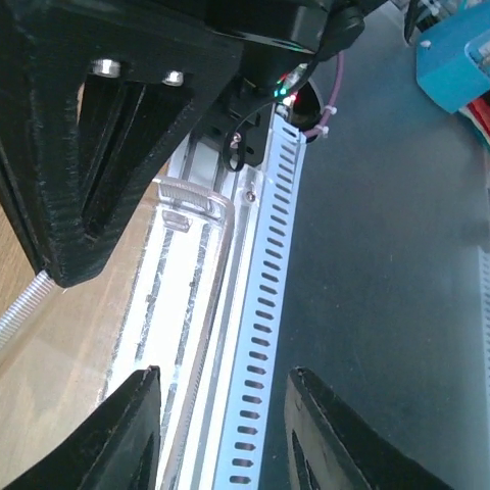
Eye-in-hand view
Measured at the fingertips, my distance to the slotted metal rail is 9.4 inches.
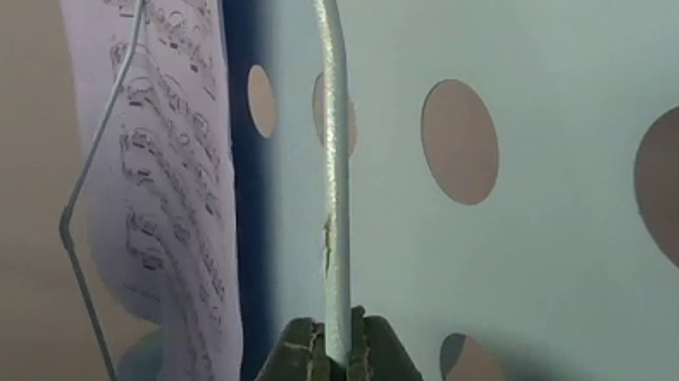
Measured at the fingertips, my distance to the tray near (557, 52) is 2.0 inches.
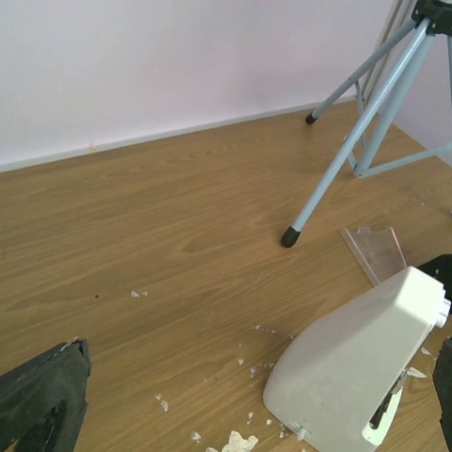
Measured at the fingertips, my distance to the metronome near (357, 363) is 7.2 inches.
